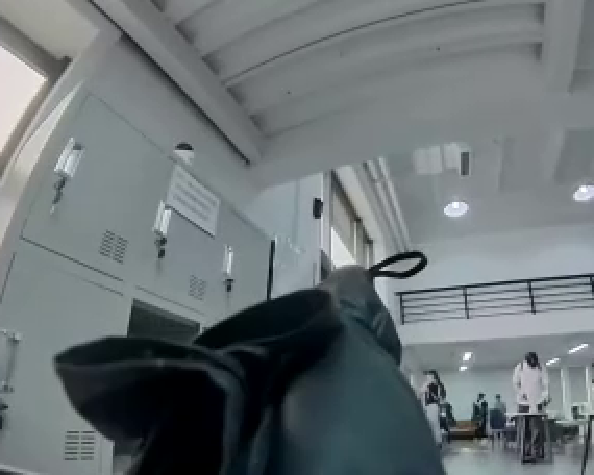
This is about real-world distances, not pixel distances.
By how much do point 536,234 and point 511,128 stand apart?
4.88 metres

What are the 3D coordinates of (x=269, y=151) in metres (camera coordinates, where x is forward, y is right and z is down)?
(2.153, -0.179, -0.580)

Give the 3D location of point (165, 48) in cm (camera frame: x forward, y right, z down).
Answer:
(150.9, -64.5, -97.5)

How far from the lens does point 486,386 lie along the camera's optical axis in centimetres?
475.0

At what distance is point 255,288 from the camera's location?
3.923ft

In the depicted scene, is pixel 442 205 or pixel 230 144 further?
pixel 442 205

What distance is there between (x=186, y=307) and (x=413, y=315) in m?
5.56

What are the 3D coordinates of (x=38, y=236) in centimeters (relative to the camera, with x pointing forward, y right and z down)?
(54.7, -51.5, -3.1)

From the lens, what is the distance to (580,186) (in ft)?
13.58

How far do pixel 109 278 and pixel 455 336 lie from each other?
568.2 centimetres

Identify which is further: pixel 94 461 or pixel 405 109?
pixel 405 109

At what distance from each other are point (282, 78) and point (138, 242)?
4.859ft

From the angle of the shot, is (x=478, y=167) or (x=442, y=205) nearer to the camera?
(x=478, y=167)

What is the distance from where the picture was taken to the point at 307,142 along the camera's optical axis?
2027 mm

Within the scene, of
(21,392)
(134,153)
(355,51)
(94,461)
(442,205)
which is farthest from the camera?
(442,205)

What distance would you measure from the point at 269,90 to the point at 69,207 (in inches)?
62.34

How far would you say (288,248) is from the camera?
154.9cm

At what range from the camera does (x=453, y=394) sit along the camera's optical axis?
5.03 m

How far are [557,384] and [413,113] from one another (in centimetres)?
521.0

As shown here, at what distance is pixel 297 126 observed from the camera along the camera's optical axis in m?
2.14

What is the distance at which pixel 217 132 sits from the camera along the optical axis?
195.9 centimetres

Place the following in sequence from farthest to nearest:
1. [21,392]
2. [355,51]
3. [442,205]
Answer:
[442,205], [355,51], [21,392]

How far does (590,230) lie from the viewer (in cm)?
462.7
